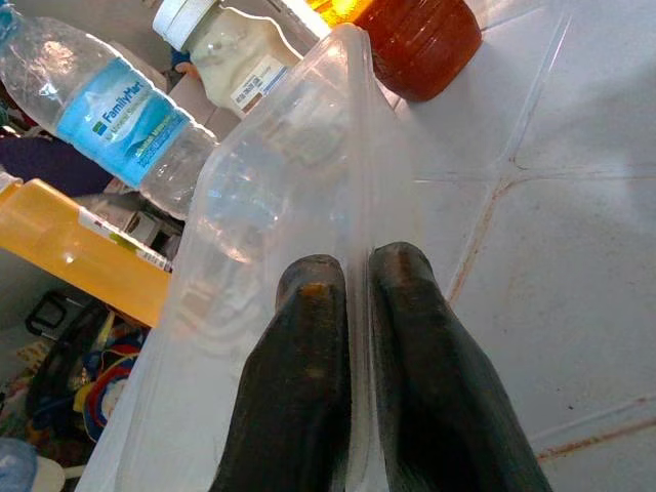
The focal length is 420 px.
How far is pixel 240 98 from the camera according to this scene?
23.2cm

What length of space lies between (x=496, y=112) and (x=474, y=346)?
14.3 centimetres

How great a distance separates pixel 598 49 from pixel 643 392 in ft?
0.408

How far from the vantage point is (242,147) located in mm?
240

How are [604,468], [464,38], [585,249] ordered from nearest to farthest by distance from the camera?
[604,468]
[585,249]
[464,38]

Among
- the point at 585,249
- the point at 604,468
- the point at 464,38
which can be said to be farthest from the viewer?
the point at 464,38

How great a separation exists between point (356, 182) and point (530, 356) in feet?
0.222

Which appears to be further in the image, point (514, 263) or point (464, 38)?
point (464, 38)

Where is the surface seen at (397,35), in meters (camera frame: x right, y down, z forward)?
(0.034, -0.104, 0.206)

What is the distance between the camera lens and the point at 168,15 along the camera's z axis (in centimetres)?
21.3

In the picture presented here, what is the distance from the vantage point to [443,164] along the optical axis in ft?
0.610

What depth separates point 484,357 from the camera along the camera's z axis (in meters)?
0.065

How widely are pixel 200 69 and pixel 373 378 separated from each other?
21.1cm

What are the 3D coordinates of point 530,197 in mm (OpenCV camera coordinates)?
(68, -15, 139)

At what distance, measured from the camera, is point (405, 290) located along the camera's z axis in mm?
76

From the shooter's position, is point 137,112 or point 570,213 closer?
point 570,213

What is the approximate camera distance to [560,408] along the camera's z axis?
9.6 centimetres

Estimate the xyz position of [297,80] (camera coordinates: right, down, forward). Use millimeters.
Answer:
(-16, -83, 212)

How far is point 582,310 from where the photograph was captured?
4.16 inches

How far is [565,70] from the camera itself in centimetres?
15.8

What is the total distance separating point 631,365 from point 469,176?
94 mm

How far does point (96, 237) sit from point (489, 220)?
0.872ft

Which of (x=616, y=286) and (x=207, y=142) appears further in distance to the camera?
(x=207, y=142)
